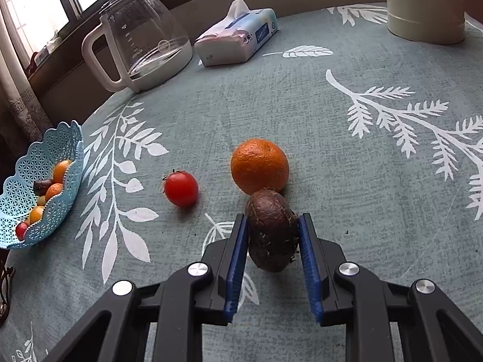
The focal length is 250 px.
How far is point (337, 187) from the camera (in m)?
0.163
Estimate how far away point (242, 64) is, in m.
0.350
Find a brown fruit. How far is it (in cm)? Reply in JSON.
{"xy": [271, 235], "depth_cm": 10.9}
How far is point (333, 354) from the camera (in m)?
0.093
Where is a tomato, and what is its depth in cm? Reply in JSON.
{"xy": [181, 188], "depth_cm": 18.1}
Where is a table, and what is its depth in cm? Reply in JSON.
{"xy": [399, 173], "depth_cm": 15.5}
